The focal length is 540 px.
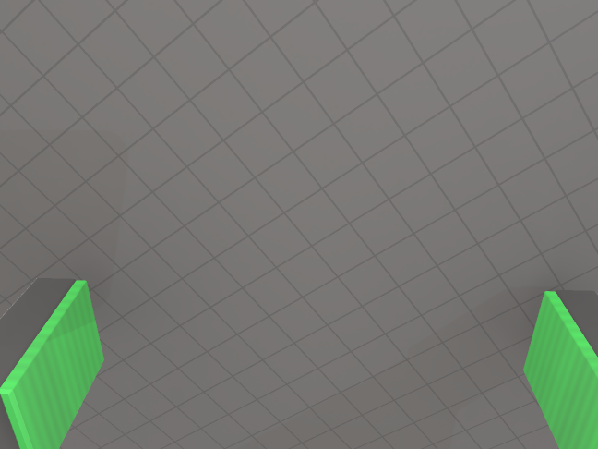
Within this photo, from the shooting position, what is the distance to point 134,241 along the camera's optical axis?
0.102 metres

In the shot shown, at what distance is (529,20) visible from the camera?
7.9 cm

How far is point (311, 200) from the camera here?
0.095 meters

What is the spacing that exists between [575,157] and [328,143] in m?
0.041

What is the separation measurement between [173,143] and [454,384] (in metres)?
0.076

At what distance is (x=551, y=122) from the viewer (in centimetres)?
8.6

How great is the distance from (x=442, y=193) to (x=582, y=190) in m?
0.024

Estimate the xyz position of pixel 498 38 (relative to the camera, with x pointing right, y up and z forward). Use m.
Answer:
(0.030, 0.028, 0.080)

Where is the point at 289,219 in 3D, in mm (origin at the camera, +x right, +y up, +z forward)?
(-2, 1, 98)

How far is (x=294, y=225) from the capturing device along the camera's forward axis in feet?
0.322

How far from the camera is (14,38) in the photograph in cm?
8.5

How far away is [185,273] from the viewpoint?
0.105 metres

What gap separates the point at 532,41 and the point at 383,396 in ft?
0.253

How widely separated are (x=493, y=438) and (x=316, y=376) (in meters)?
0.044

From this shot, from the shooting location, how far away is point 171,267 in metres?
0.104

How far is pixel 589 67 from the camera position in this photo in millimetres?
81

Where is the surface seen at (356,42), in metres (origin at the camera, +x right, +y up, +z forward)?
(0.009, 0.028, 0.082)

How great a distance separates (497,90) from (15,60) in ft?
0.253
